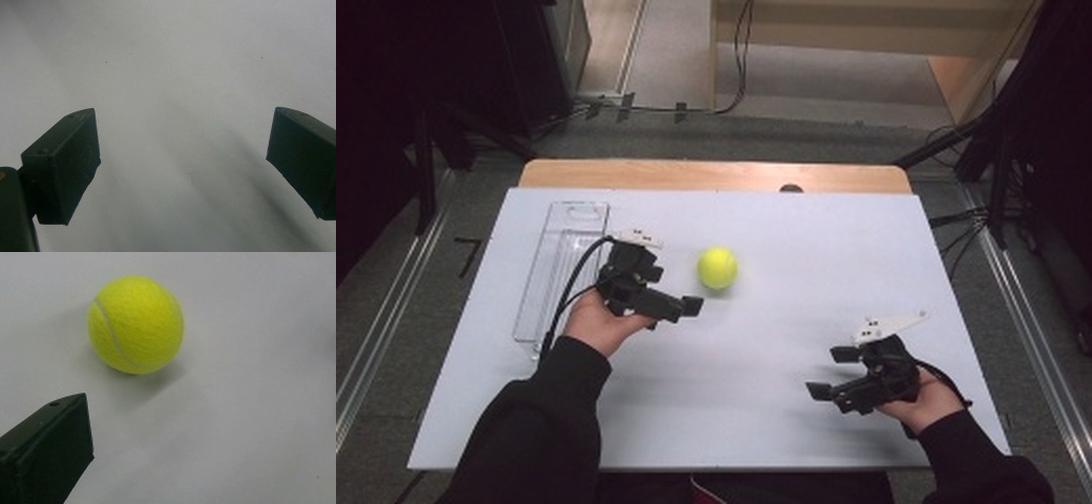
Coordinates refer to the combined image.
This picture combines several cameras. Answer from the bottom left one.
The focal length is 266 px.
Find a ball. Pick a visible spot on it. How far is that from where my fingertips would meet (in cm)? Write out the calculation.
Where the fingertips would meet: at (216, 403), depth ≈ 11.2 cm
Ball: at (136, 324), depth ≈ 16.1 cm
Ahead = object depth - fingertip depth = 16.1 - 11.2 = 4.9 cm
Right of the fingertips ≈ -4.4 cm
Down from the fingertips ≈ -4.7 cm
Distance = √(ahead² + right² + down²) = √(4.9² + (-4.4)² + (-4.7)²) = 8.1 cm
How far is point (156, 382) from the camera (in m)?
0.214
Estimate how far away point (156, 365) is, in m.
0.183
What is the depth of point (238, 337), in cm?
26.3
